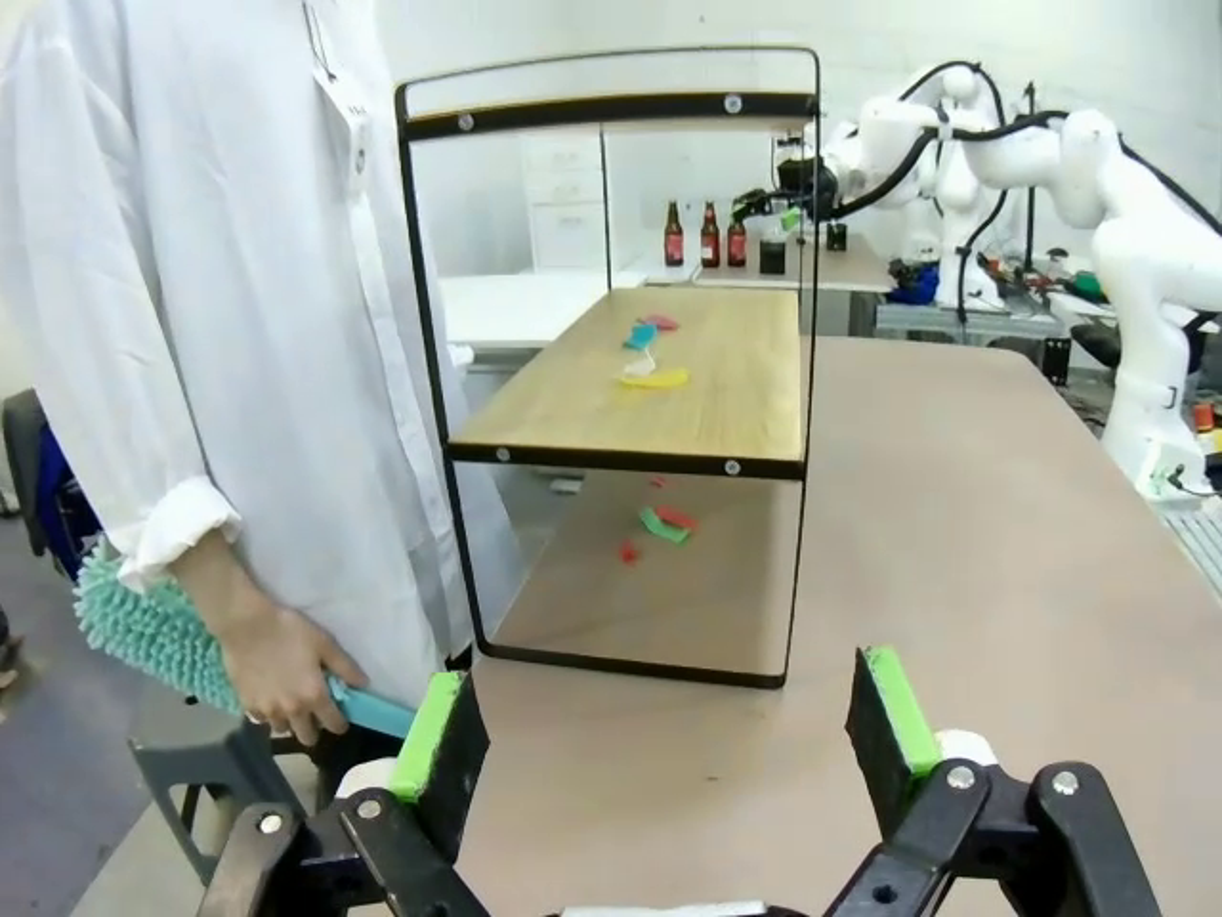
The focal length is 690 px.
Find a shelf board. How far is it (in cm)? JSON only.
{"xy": [566, 411], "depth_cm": 41.1}
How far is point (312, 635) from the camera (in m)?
0.527
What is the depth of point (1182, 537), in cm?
74.3
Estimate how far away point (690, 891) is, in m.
0.294
